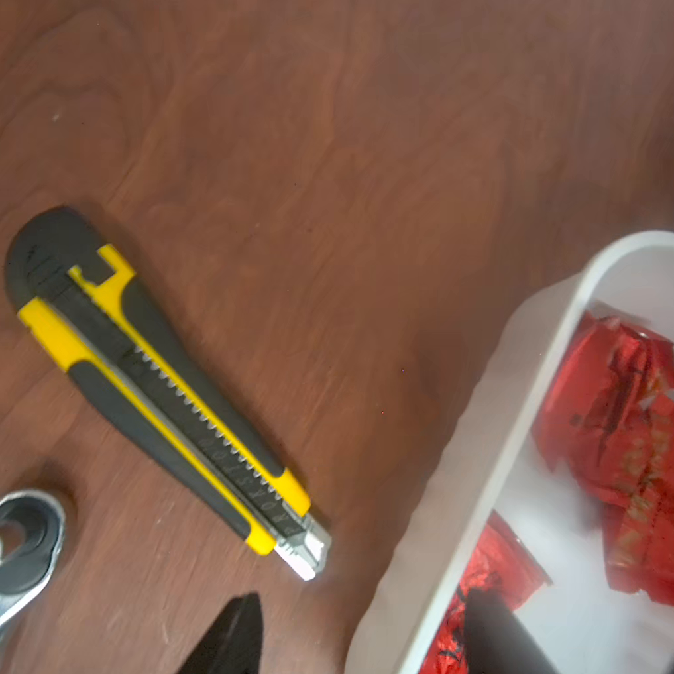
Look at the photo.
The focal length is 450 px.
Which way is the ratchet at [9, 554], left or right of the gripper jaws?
Left
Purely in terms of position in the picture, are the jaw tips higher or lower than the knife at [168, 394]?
Lower
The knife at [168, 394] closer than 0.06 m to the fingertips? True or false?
False
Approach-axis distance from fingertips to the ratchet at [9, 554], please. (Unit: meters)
0.040 m
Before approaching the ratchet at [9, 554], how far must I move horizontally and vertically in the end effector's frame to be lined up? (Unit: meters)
Left by 0.118 m; down by 0.034 m
